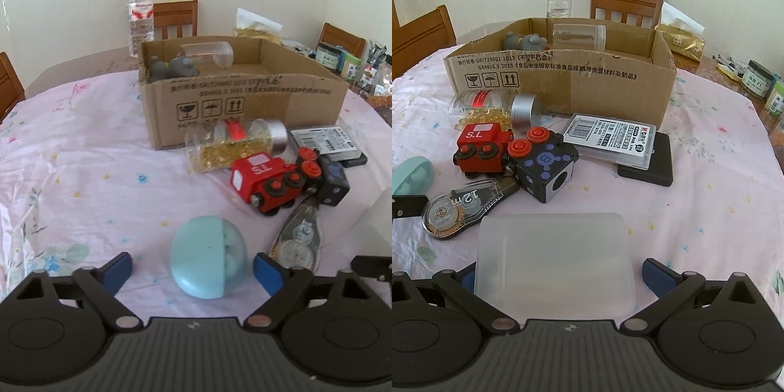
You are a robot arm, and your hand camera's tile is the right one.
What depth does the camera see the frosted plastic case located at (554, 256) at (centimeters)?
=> approximately 11.3 cm
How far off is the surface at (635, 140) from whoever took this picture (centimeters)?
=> approximately 19.6 cm
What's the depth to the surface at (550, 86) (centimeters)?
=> approximately 20.7 cm
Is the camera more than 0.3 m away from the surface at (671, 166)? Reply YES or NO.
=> NO
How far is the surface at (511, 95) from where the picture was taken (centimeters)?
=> approximately 19.4 cm
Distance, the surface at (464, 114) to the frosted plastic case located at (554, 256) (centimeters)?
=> approximately 17.4 cm
